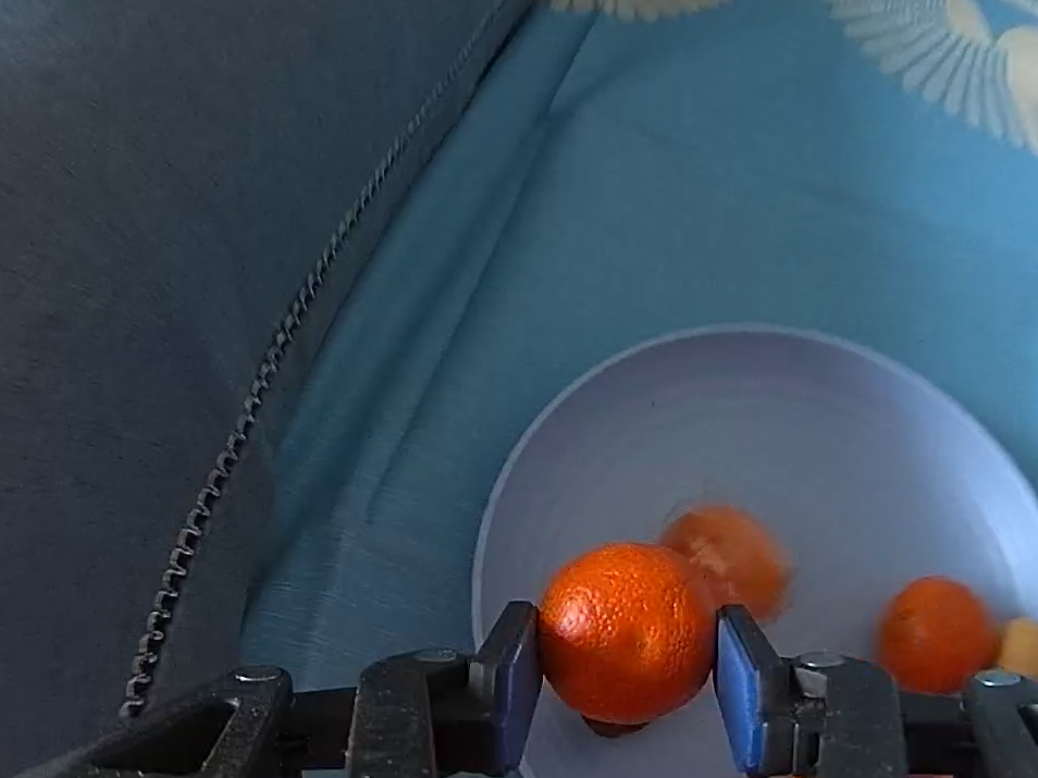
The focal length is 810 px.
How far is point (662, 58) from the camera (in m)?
0.40
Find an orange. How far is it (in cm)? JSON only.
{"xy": [628, 620], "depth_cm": 13.5}
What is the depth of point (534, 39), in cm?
39.0
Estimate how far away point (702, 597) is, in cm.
14.2
